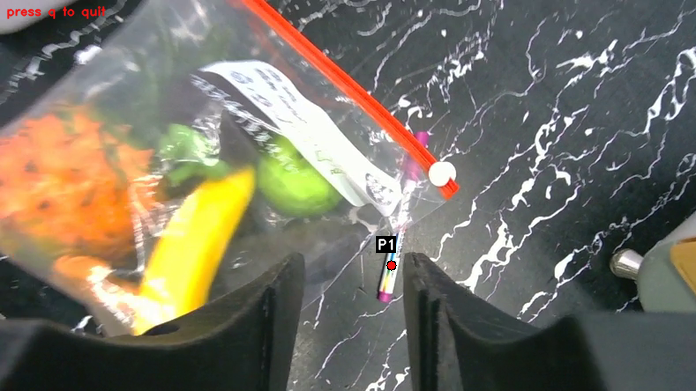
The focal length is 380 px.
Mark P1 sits 0.159 m from the gripper's fingertips.
